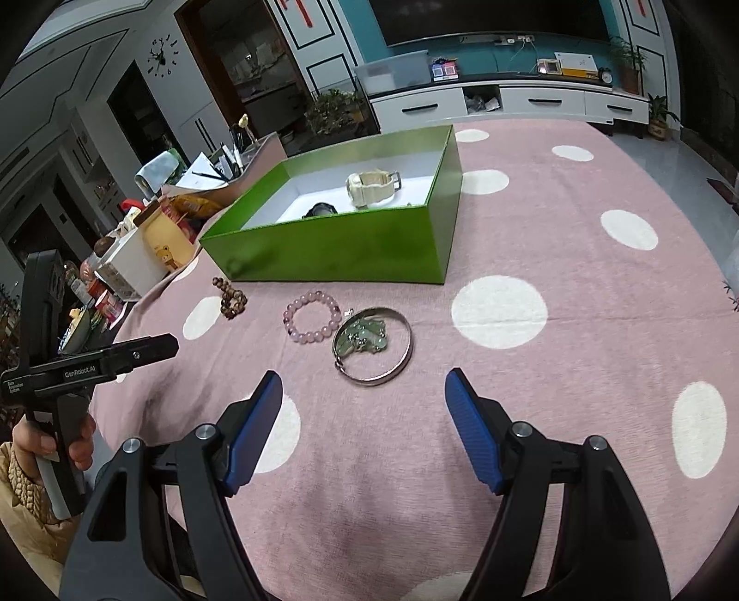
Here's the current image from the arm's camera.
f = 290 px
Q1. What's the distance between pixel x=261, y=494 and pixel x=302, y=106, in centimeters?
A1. About 431.8 centimeters.

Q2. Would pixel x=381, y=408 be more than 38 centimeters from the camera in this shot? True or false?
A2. False.

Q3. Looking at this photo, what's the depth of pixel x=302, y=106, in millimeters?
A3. It's roughly 3269 millimeters from the lens.

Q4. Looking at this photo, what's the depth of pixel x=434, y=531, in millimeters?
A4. About 110 millimeters from the camera.

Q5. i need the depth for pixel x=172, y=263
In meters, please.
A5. Somewhere near 0.439 meters.

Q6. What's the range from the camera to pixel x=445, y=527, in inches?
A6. It's 4.3 inches away.

